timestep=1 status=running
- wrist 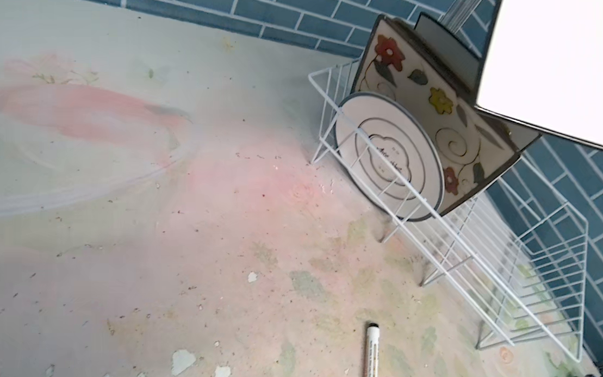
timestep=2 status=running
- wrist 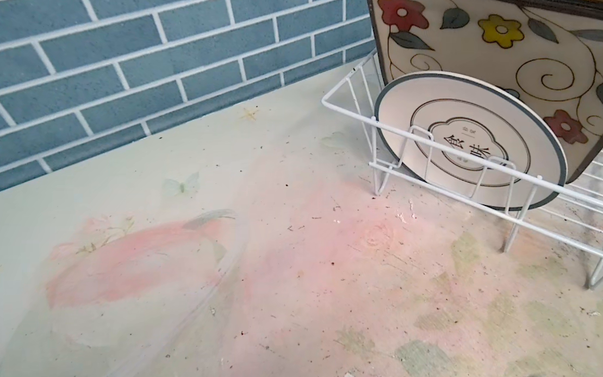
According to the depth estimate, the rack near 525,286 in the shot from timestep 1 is 23.3 in from the camera.
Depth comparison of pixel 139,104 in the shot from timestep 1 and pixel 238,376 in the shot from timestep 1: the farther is pixel 139,104 in the shot from timestep 1.
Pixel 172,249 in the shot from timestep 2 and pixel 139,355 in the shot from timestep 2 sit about 4.0 in from each other.
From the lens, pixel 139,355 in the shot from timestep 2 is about 12.9 in away.
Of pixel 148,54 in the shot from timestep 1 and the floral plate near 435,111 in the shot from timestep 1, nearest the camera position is the floral plate near 435,111 in the shot from timestep 1.
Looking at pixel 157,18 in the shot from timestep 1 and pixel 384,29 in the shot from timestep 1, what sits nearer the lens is pixel 384,29 in the shot from timestep 1.
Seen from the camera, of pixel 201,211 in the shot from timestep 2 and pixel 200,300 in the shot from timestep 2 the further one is pixel 201,211 in the shot from timestep 2.
